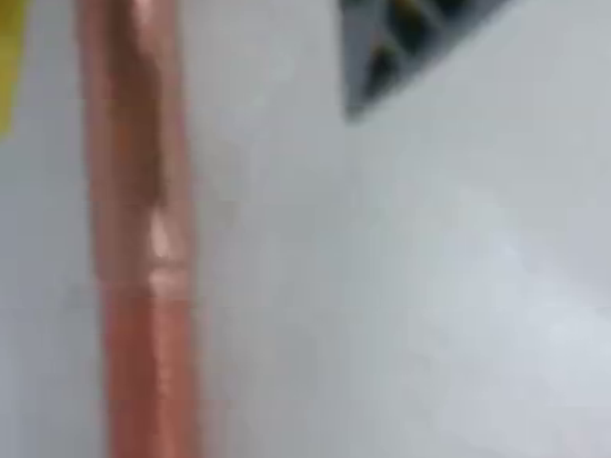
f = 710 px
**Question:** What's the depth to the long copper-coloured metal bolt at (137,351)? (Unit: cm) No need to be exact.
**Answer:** Around 14cm.

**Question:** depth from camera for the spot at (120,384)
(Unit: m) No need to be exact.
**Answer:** Somewhere near 0.15m.

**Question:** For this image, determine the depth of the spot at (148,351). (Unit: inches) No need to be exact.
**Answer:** Roughly 6in from the viewpoint.

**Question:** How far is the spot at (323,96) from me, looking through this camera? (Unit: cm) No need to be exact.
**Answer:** It's 16cm away.

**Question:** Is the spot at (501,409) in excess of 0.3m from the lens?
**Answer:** No

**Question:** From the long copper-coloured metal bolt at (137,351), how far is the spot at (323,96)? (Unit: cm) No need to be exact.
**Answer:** Just about 7cm.

